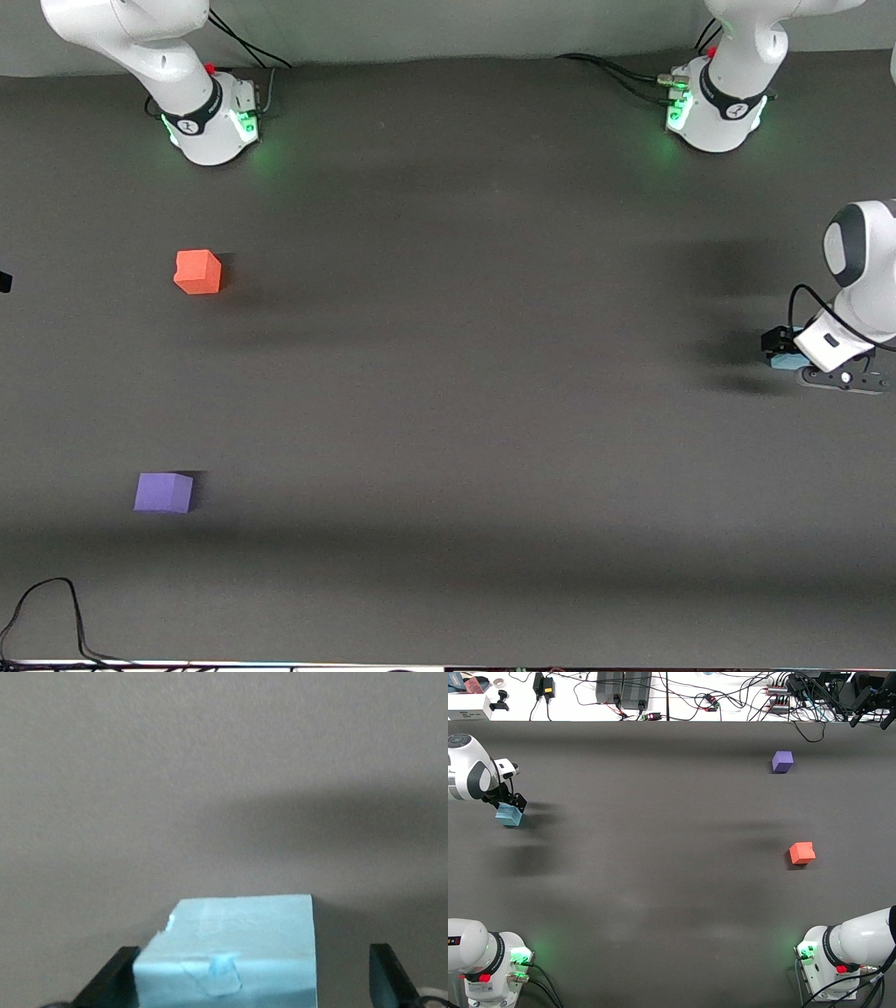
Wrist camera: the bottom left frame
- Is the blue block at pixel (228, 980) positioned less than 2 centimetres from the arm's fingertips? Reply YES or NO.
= NO
